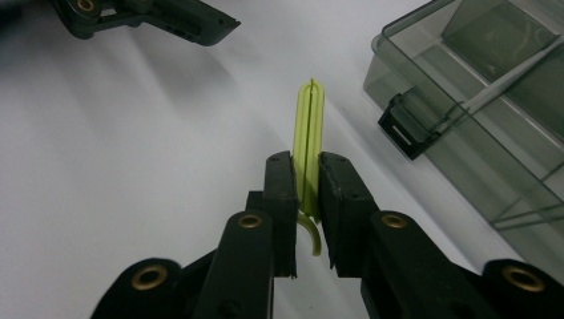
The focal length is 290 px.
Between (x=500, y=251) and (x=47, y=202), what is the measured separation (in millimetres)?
219

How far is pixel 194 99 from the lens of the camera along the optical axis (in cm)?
16.5

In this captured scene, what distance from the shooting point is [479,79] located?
0.551 ft

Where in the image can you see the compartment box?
(480, 112)

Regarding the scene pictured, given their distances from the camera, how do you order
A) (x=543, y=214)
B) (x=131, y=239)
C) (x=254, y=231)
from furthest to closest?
(x=131, y=239) > (x=543, y=214) > (x=254, y=231)

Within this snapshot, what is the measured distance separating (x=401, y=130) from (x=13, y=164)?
20.0 cm

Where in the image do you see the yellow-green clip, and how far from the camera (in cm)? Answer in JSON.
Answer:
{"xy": [309, 141], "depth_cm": 10.6}

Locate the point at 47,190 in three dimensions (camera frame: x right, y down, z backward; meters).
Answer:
(-0.118, 0.016, -0.145)

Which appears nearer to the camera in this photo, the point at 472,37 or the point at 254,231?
the point at 254,231

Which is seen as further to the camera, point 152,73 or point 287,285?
point 152,73

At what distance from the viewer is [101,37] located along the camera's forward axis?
182 mm

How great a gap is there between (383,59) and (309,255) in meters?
0.097

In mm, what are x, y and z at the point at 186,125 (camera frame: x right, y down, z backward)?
(-52, -19, -159)

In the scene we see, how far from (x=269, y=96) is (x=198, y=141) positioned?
0.155 ft

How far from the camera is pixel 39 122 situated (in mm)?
159

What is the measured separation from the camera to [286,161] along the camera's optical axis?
0.330 feet

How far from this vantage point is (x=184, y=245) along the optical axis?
13.5cm

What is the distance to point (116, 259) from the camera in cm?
13.2

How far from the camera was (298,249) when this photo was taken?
0.428ft
